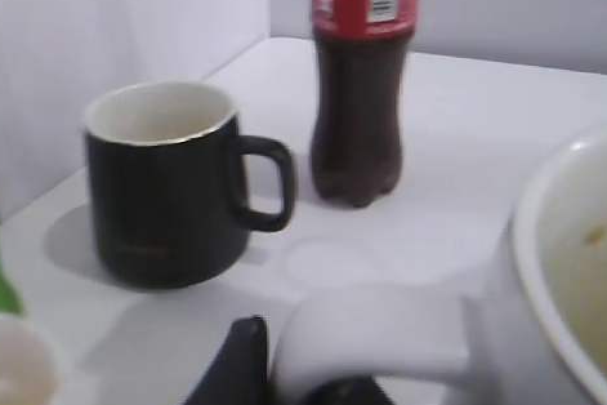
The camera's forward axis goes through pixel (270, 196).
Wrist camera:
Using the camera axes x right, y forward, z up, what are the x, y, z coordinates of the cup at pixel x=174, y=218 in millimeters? [-49, 323, -12]
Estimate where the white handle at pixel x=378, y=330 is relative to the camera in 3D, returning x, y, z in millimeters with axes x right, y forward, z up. [15, 88, -19]
